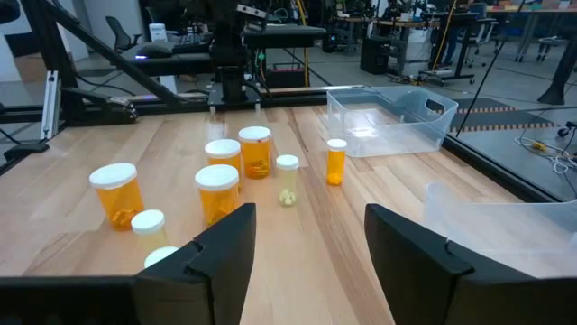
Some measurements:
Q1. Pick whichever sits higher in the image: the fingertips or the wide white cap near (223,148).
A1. In the image, the wide white cap near (223,148) appears higher than the fingertips.

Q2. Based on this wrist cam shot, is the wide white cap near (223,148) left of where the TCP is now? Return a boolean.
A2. true

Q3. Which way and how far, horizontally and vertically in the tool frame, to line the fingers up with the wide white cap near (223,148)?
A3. The gripper should go 3.7 inches to the left and 2.2 inches down.

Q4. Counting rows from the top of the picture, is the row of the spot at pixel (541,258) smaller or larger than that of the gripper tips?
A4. The row number is larger for the spot at pixel (541,258).

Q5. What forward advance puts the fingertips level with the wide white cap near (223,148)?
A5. 10.2 inches in the pointing direction.

